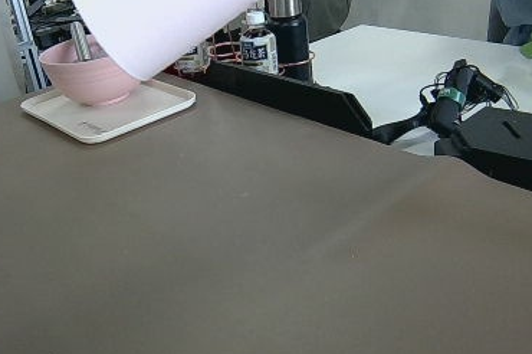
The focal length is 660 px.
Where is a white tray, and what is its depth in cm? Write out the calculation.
Location: (154, 101)
Opposite edges: (40, 119), (191, 106)
Apparent size = √((191 - 40)² + (119 - 106)²) = 152 px
Physical size ≈ 26.4 cm
Depth = focal length × physical size / apparent size = 660 × 26.4 / 152 = 114.6 cm
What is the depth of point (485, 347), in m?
0.517
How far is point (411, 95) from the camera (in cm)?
126.2
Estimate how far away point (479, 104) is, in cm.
103.9
